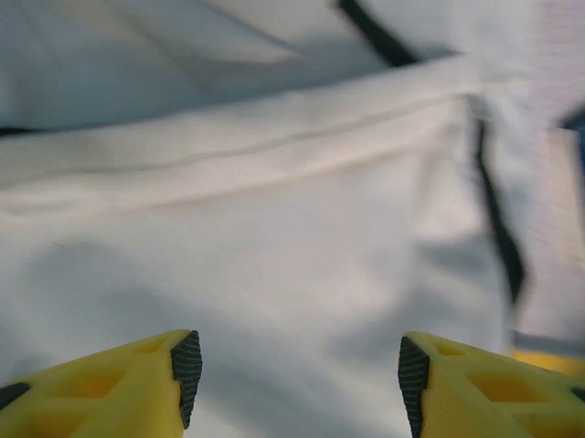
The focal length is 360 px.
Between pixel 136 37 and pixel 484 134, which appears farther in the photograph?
pixel 484 134

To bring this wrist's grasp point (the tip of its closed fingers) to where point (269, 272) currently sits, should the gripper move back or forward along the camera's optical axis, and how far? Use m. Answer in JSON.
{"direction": "forward", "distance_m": 0.081}

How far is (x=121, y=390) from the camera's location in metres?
0.06

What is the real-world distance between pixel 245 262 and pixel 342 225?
52mm

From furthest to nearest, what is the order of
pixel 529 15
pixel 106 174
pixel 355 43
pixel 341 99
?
pixel 529 15, pixel 355 43, pixel 341 99, pixel 106 174

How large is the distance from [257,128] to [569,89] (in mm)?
253

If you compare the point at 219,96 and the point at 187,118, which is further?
the point at 219,96

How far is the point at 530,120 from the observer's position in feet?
0.82

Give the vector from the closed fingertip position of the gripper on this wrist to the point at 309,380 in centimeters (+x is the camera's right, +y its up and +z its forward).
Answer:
(0.8, -5.2, 9.4)

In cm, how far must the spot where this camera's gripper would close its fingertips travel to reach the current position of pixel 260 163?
8.2

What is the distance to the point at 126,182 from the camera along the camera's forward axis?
14.1 cm

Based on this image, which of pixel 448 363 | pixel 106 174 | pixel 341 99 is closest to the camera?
pixel 448 363

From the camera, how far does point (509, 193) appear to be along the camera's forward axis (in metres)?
0.22

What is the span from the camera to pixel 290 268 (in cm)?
17.8

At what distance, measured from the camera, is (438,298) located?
0.20 meters

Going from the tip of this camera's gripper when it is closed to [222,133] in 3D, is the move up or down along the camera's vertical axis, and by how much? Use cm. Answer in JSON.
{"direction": "up", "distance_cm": 6.8}

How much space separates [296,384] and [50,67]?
184mm

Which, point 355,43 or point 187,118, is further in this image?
point 355,43

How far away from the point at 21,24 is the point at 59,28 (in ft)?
0.04

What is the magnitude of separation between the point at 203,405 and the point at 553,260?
0.30 meters

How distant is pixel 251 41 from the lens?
0.530 ft

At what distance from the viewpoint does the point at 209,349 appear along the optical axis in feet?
0.55

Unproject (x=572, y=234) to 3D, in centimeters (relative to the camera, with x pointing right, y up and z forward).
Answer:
(23.8, -1.4, 29.9)

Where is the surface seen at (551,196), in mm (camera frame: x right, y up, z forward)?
(205, 17, 278)

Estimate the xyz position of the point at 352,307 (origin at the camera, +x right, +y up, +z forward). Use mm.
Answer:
(32, -48, 192)

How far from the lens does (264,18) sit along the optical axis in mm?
163

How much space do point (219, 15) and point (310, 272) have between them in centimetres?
12.7
